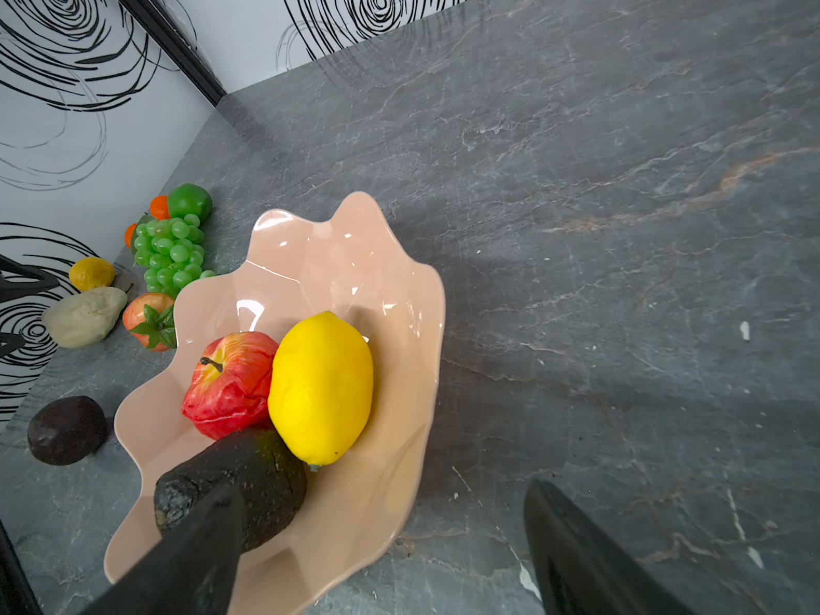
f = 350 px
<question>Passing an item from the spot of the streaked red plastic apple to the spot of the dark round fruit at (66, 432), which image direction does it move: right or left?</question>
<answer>left</answer>
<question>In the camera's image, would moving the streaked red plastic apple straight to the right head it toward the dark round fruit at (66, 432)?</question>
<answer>no</answer>
